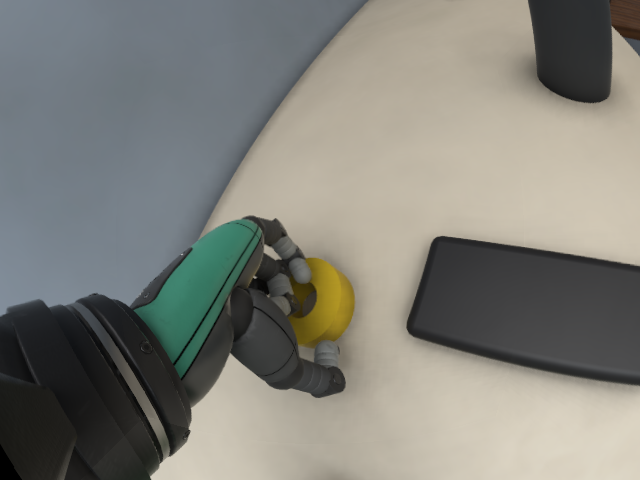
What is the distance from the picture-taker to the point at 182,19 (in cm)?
28.8

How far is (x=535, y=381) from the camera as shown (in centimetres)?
9.6

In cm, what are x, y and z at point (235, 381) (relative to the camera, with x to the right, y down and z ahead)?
(-8.3, 13.9, 21.9)

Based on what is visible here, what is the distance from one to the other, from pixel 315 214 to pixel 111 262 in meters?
0.306

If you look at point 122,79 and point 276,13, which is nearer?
point 122,79

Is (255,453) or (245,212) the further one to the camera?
(245,212)

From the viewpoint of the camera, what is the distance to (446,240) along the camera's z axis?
154mm

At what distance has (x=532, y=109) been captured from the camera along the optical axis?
164mm

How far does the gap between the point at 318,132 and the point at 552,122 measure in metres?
0.285

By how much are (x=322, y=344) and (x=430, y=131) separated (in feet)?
0.707

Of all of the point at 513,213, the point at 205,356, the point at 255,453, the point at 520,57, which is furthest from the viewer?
the point at 520,57

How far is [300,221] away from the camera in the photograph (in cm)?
27.0

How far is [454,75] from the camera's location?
241 mm

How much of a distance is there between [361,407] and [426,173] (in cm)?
19.2

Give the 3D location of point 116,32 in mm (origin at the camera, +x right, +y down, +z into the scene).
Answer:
(-311, -317, 216)

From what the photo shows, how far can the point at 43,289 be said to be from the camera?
208 mm

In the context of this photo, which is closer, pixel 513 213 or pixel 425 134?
pixel 513 213

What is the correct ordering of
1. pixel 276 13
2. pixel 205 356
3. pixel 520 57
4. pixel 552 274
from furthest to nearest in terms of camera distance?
1. pixel 276 13
2. pixel 520 57
3. pixel 552 274
4. pixel 205 356

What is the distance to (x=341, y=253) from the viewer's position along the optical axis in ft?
0.725

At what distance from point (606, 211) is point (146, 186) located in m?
0.512

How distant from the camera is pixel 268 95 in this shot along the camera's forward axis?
0.457 metres

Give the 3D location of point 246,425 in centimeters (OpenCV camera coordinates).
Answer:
(-6.7, 16.9, 18.8)
